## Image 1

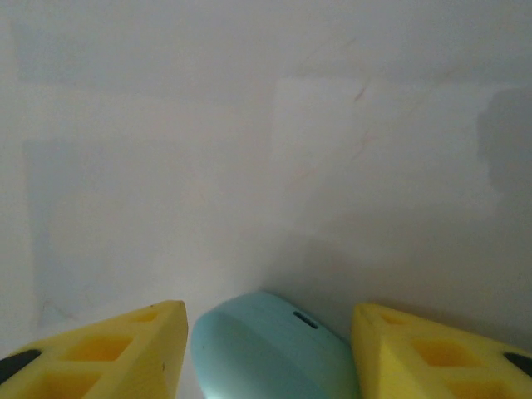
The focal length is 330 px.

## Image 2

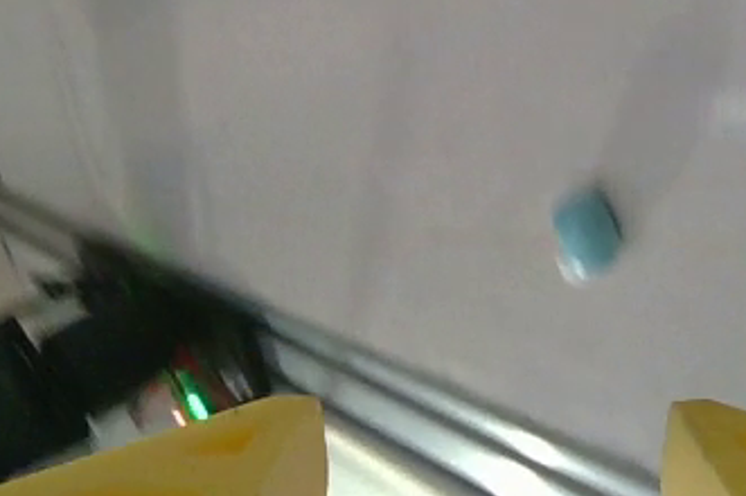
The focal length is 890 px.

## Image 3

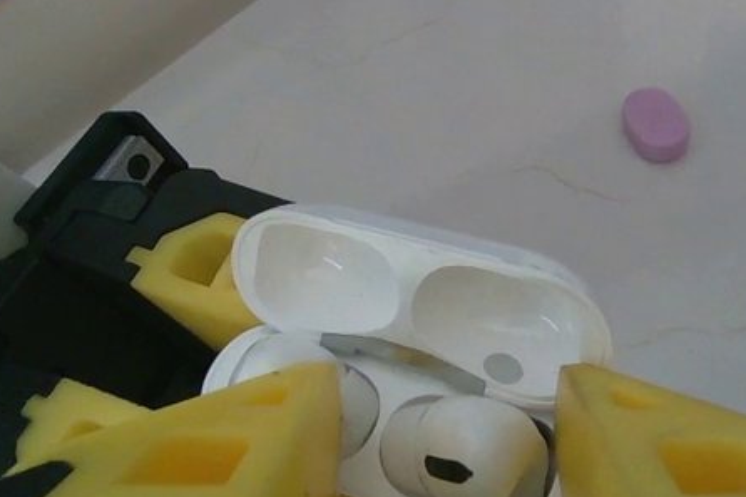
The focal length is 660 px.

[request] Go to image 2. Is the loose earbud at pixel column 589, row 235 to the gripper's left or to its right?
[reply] Right.
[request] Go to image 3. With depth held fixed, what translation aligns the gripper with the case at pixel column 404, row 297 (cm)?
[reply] Left 1 cm / up 1 cm.
